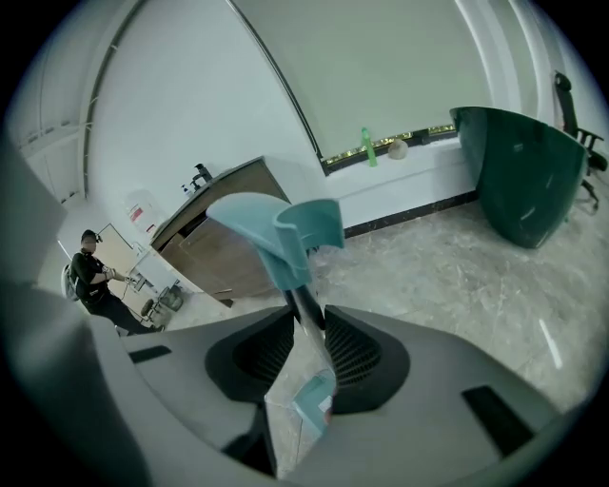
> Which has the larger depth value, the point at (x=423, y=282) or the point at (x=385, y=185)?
The point at (x=385, y=185).
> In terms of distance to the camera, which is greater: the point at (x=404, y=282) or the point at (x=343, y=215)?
The point at (x=343, y=215).
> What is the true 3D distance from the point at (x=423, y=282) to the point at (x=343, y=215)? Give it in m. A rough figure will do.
Approximately 0.63 m.
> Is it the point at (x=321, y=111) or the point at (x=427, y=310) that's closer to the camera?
The point at (x=427, y=310).
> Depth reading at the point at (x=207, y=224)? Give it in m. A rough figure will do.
Approximately 0.49 m.
